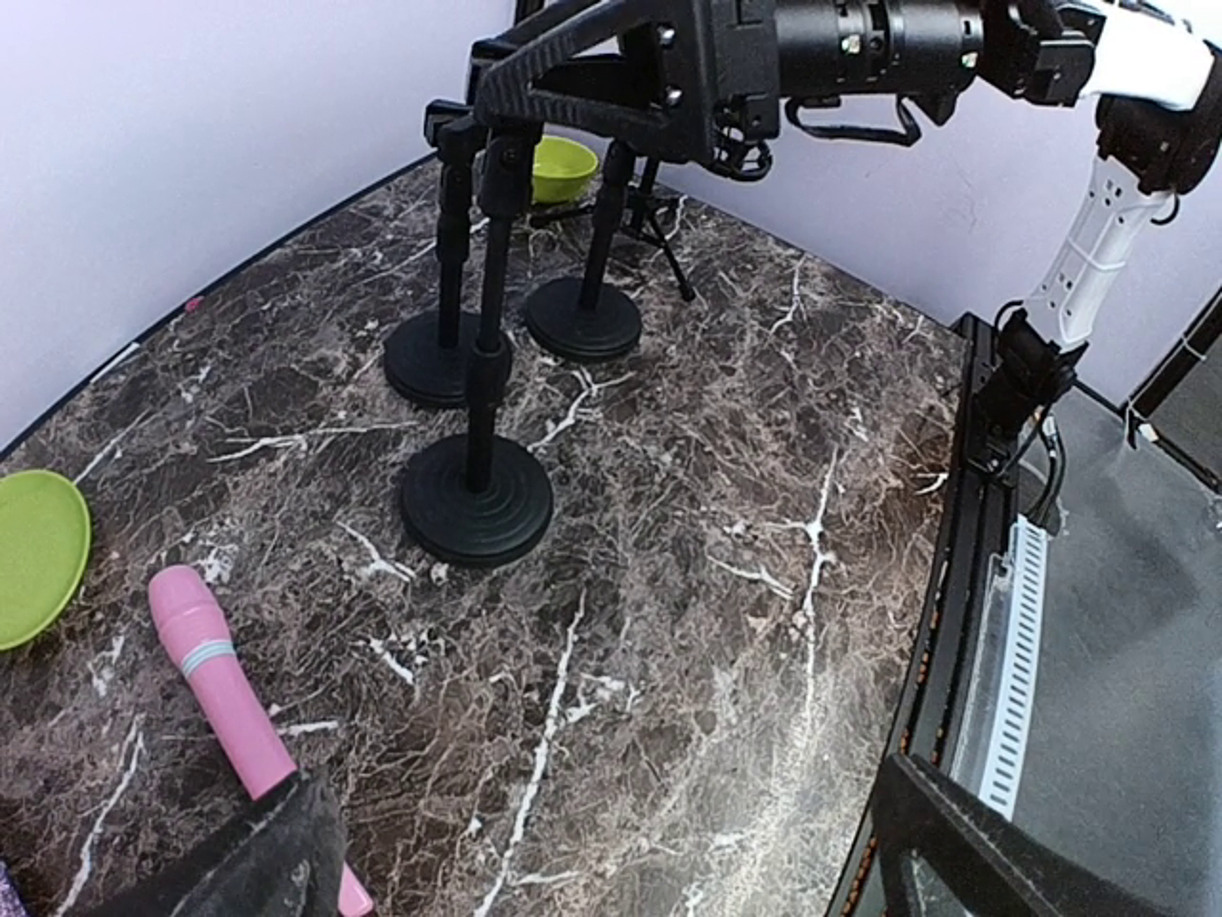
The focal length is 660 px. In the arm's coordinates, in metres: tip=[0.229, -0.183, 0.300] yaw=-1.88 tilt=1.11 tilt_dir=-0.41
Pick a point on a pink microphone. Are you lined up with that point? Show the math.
Pink microphone: at (188, 619)
Spot straight below the gripper: (510, 883)
Gap right in the picture ≈ -0.202 m
Gap up in the picture ≈ 0.120 m
Picture right, in the arm's axes = (cos(yaw), sin(yaw)) = (cos(-1.88), sin(-1.88)) = (-0.304, -0.953)
Picture up, in the arm's axes = (-sin(yaw), cos(yaw)) = (0.953, -0.304)
Move = gap right × picture right + gap up × picture up = -0.202 × (-0.304, -0.953) + 0.120 × (0.953, -0.304) = (0.176, 0.156) m
Goal = tip + move = (0.229, -0.183) + (0.176, 0.156) = (0.405, -0.027) m
Distance to move = √(0.176² + 0.156²) = 0.235 m
Lined up (within 0.02 m)? 0.235 ≥ 0.02, so no
